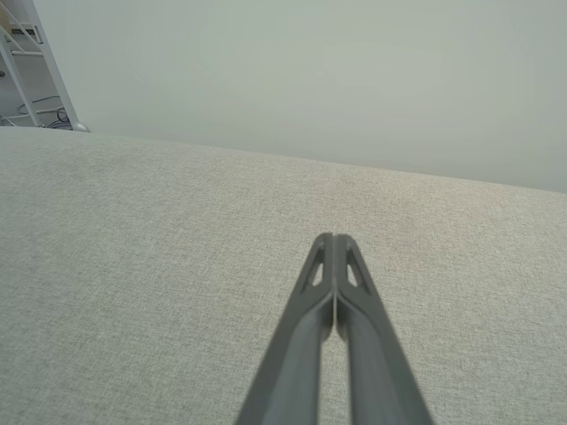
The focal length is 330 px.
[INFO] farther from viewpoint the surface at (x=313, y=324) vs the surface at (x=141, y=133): The surface at (x=141, y=133)
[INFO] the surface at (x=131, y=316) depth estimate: 253 millimeters
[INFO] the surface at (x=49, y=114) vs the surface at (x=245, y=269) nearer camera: The surface at (x=245, y=269)
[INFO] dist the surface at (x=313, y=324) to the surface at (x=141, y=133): 825 millimeters
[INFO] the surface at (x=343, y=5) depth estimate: 512 millimeters
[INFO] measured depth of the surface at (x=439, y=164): 624 millimeters
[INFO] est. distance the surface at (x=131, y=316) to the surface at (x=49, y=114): 1631 millimeters
